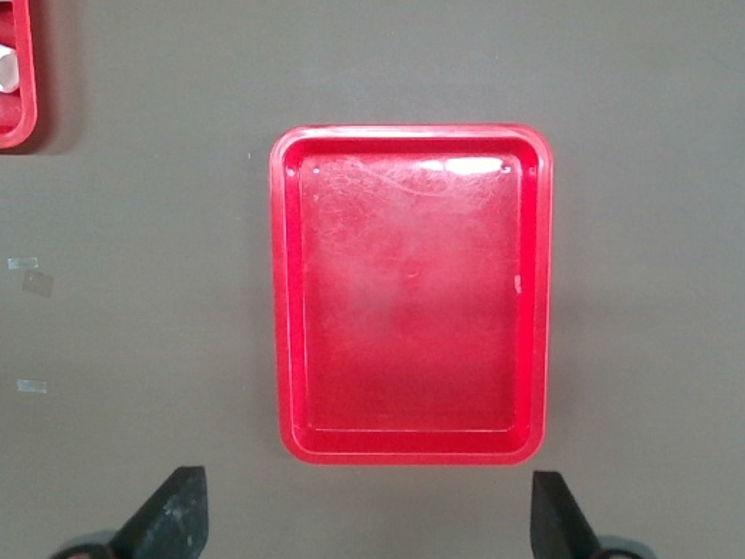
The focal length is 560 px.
Horizontally speaking, is the red tray at pixel (408, 308) right of the tool tip? Answer: yes
In gripper-forward terms, how far away is the red tray at pixel (408, 308) from the tips (mm)? Number only. Answer: 402
